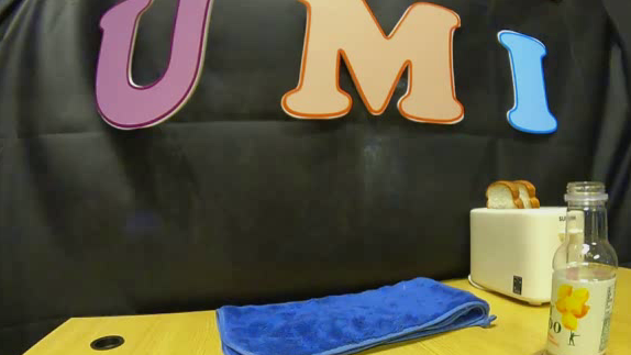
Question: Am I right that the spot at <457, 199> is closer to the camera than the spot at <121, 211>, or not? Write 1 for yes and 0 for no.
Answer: 0

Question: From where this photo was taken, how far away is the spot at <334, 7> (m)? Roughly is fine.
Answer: 0.58 metres

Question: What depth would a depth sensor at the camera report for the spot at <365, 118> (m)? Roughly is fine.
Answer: 0.59 metres

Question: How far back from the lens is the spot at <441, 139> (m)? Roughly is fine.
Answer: 0.61 metres

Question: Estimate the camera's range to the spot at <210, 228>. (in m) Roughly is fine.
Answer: 0.54 metres

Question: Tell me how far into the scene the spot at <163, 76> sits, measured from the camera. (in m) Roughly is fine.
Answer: 0.51 metres

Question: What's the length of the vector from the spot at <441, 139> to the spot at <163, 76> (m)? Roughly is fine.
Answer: 0.50 metres

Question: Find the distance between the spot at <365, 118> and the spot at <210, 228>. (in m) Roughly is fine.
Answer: 0.32 metres

